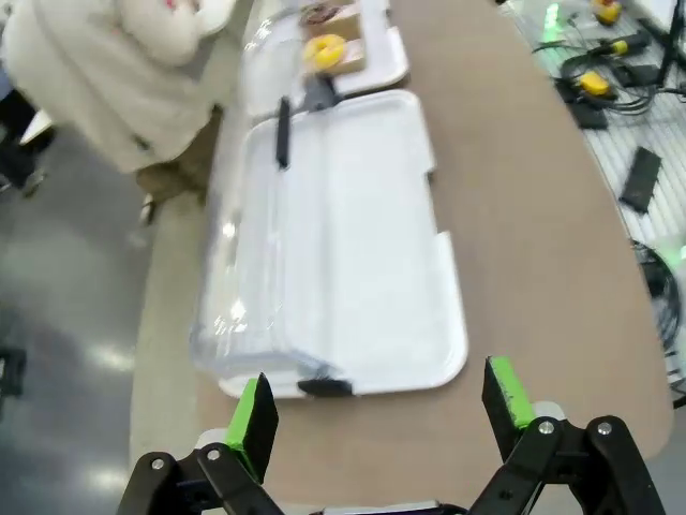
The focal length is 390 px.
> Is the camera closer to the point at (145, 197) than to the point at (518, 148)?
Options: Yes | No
No
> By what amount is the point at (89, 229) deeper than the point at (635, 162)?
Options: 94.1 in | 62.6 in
62.6 in
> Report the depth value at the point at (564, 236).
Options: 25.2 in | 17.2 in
17.2 in
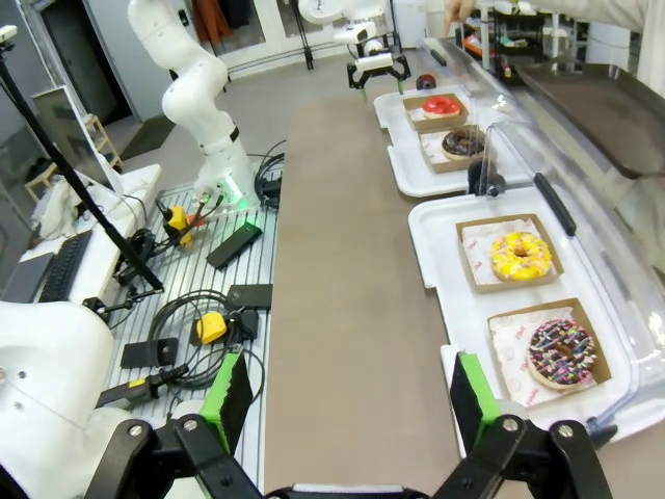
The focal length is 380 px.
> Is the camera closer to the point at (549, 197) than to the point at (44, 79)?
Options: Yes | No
Yes
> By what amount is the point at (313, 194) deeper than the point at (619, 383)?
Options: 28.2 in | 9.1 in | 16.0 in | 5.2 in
16.0 in
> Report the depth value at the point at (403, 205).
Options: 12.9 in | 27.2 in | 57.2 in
27.2 in
